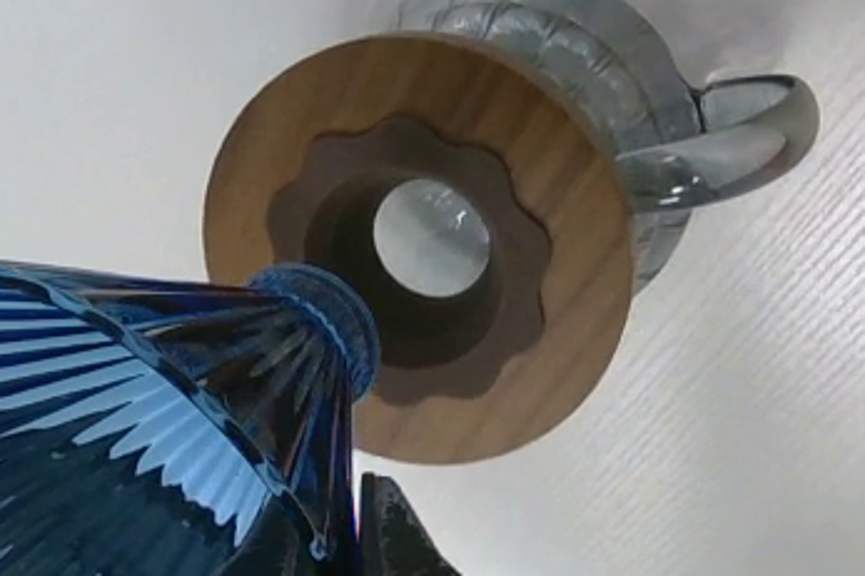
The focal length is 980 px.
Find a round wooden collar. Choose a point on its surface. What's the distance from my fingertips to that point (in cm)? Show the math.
Where the fingertips would meet: pixel (345, 494), depth: about 14.9 cm
Round wooden collar: pixel (487, 365), depth: about 22.0 cm
Ahead = object depth - fingertip depth = 22.0 - 14.9 = 7.1 cm
Right of the fingertips: about 3.1 cm
Down from the fingertips: about -2.1 cm
Distance = sqrt(ahead^2 + right^2 + down^2) = sqrt(7.1^2 + 3.1^2 + (-2.1)^2) = 8.0 cm
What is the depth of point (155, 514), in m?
0.18
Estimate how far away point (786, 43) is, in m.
0.26
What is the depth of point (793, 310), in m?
0.29
